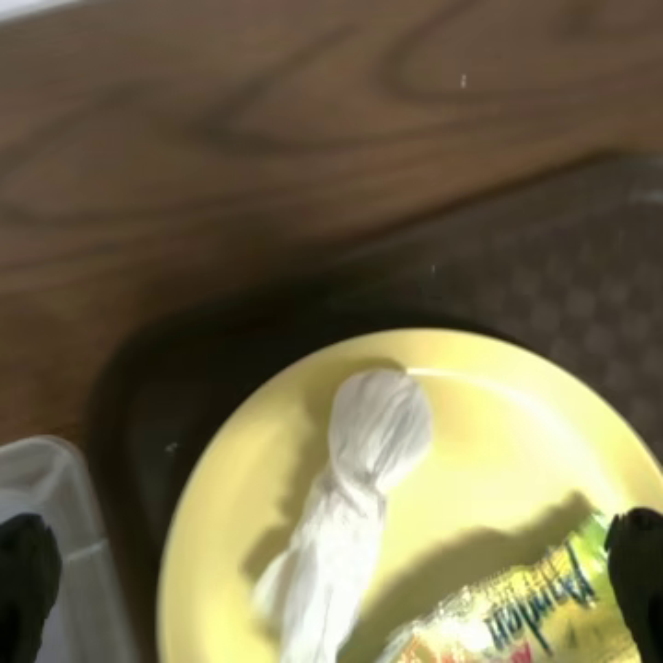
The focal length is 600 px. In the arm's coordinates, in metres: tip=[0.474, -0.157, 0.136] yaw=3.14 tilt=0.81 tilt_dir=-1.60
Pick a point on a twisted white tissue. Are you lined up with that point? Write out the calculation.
Twisted white tissue: pixel (352, 483)
Where the gripper would land if it went straight down: (312, 548)
Gap right in the image ~ 0.013 m
Gap up in the image ~ 0.021 m
Image right, in the arm's axes = (cos(yaw), sin(yaw)) = (cos(3.14), sin(3.14)) = (-1.000, 0.002)
Image up, in the arm's axes = (-sin(yaw), cos(yaw)) = (-0.002, -1.000)
Move = gap right * image right + gap up * image up = 0.013 * (-1.000, 0.002) + 0.021 * (-0.002, -1.000) = (-0.013, -0.021) m
Target = tip + move = (0.474, -0.157) + (-0.013, -0.021) = (0.461, -0.178) m
Length of the move = sqrt((-0.013)**2 + (-0.021)**2) = 0.025 m
Lined up (within 0.02 m)? 0.025 >= 0.02, so no
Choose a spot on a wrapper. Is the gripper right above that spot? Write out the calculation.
Wrapper: pixel (527, 608)
Where the gripper would land if it went straight down: (312, 548)
Gap right in the image ~ 0.076 m
Gap up in the image ~ -0.019 m
Image right, in the arm's axes = (cos(yaw), sin(yaw)) = (cos(3.14), sin(3.14)) = (-1.000, 0.002)
Image up, in the arm's axes = (-sin(yaw), cos(yaw)) = (-0.002, -1.000)
Move = gap right * image right + gap up * image up = 0.076 * (-1.000, 0.002) + (-0.019) * (-0.002, -1.000) = (-0.076, 0.019) m
Target = tip + move = (0.474, -0.157) + (-0.076, 0.019) = (0.398, -0.138) m
Length of the move = sqrt((-0.076)**2 + 0.019**2) = 0.078 m
Lined up (within 0.02 m)? 0.078 >= 0.02, so no
